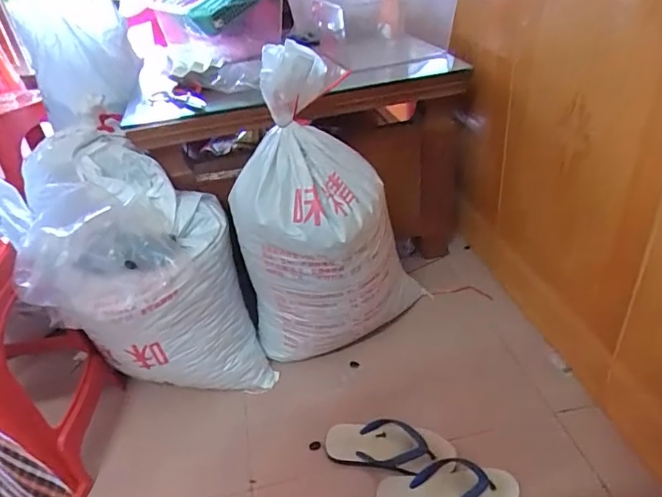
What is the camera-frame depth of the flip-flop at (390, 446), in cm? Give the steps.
Edges: (326, 434), (457, 455)
Actual span across the line of sight ~ 24.8 cm
Span in the image = sqrt((457 - 326)**2 + (455 - 434)**2) = 133 px
Focal length ~ 490 px
Distance from the camera = focal length * actual span / span in the image = 490 * 24.8 / 133 = 91.4 cm
